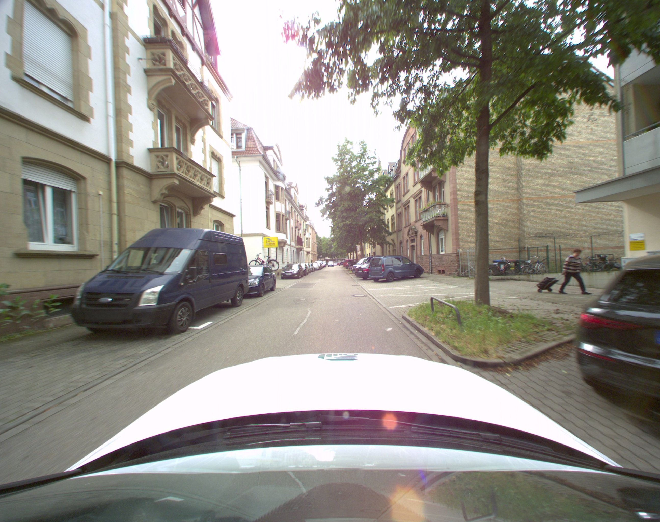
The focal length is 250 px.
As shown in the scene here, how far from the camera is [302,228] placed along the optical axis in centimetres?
5202

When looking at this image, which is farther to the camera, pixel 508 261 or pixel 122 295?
pixel 508 261

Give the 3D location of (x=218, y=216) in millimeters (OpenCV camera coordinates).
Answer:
(-6711, -2443, 14293)

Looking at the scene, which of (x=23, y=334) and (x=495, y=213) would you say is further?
(x=495, y=213)

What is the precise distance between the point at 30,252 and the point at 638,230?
16448 mm

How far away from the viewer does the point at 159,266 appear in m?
6.80

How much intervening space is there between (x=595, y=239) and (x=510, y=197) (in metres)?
6.10

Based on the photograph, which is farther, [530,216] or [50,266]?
[530,216]

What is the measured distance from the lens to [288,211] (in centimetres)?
3427

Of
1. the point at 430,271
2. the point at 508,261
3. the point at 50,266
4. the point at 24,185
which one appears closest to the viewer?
the point at 24,185

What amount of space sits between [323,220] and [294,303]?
82.4ft

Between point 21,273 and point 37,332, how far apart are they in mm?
1304

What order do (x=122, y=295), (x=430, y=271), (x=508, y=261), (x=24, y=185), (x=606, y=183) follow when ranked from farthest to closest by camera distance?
(x=430, y=271)
(x=508, y=261)
(x=606, y=183)
(x=24, y=185)
(x=122, y=295)

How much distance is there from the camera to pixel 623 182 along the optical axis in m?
6.90

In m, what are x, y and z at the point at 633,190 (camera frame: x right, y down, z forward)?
(8.39, -1.92, 6.93)

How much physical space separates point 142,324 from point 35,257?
316 cm

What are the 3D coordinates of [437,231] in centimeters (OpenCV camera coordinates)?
(835, -228, 1997)

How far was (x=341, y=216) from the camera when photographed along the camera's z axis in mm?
29563

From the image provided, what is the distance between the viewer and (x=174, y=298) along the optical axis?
17.6 ft

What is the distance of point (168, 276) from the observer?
17.7 ft

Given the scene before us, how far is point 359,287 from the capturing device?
1589 centimetres

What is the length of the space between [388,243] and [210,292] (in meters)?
33.5

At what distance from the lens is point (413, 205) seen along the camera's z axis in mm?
25213
